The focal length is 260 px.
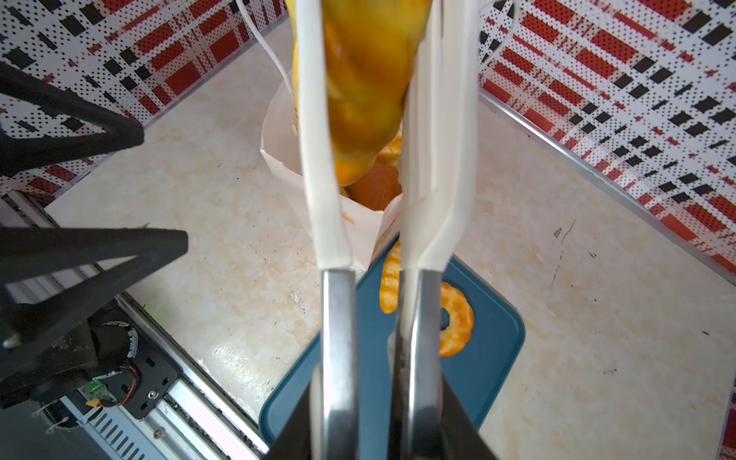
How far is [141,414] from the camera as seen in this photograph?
0.355 metres

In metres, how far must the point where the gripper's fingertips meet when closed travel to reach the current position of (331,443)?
0.040

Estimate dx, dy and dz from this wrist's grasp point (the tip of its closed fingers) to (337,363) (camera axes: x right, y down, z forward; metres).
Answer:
(-0.007, -0.022, -0.037)

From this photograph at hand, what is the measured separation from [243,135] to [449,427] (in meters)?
0.554

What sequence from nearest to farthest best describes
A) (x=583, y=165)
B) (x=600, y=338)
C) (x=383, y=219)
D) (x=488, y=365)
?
(x=383, y=219) → (x=488, y=365) → (x=600, y=338) → (x=583, y=165)

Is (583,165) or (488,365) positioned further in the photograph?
(583,165)

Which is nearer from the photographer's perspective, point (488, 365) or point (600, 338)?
point (488, 365)

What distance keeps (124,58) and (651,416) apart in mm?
1061

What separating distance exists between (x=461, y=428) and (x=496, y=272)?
45.8cm

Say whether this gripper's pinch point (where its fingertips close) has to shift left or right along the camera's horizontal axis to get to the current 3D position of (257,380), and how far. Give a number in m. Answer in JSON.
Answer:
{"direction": "left", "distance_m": 0.174}

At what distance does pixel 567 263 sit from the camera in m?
0.489

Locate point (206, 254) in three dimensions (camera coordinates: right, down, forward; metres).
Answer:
(-0.280, 0.048, 0.433)

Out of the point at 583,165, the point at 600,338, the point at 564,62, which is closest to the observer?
the point at 600,338

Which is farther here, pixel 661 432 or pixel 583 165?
pixel 583 165

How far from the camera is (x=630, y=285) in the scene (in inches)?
19.27

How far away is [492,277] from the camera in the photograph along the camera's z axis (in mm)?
467

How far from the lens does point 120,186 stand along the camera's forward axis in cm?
45.1

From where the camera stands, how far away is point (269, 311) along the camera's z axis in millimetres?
417

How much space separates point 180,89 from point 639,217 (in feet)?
3.348

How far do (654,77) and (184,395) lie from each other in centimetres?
87.0

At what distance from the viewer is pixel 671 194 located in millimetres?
527

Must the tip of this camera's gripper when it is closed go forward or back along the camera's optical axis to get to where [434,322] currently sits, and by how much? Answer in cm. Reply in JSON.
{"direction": "back", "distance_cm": 2.8}

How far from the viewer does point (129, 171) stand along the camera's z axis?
1.508 ft

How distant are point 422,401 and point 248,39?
789 mm

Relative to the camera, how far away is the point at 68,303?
112mm

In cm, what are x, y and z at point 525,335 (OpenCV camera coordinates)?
(25.4, 17.4, 43.1)

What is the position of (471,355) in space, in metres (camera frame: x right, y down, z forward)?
(0.159, 0.200, 0.420)
